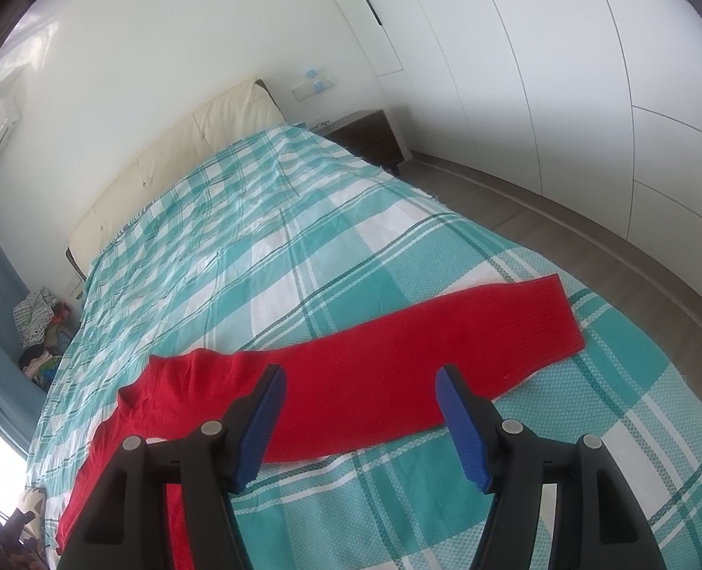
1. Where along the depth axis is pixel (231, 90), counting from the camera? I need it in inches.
48.5in.
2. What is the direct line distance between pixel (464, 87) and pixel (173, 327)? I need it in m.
1.257m.
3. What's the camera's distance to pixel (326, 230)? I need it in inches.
16.3in.
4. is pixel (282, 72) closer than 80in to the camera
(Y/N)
Y.
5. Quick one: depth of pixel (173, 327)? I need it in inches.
18.8in.
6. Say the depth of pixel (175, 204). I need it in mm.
1189mm.
